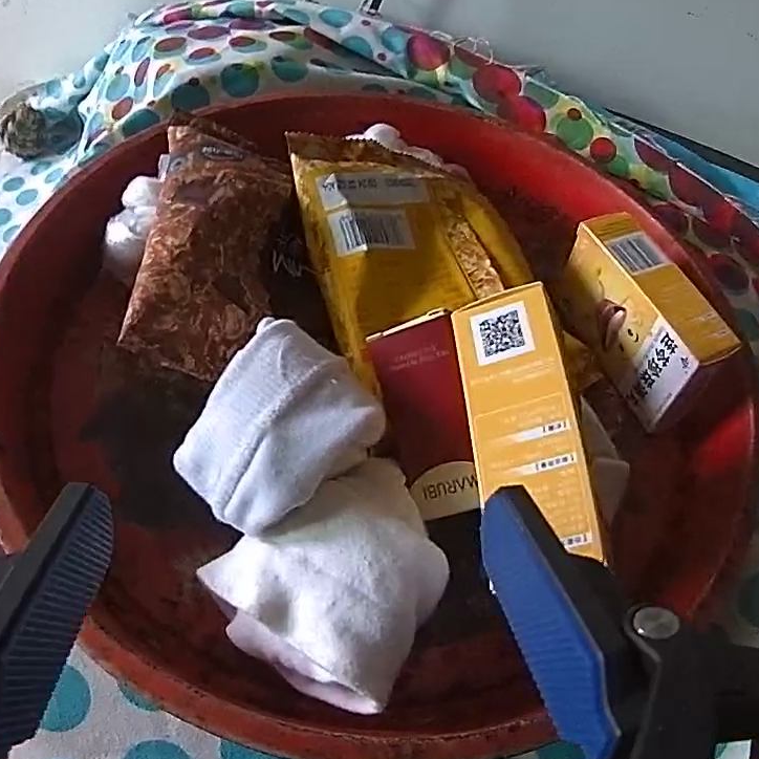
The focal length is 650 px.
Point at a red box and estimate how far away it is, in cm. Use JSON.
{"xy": [416, 421], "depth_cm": 19.6}
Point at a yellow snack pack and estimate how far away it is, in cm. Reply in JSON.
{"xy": [390, 241], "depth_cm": 25.0}
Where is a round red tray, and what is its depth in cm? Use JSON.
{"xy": [13, 369], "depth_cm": 23.2}
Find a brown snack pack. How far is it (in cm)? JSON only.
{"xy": [201, 262], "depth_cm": 22.8}
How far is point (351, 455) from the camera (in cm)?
18.6
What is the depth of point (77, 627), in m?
0.088
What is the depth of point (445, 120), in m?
0.344
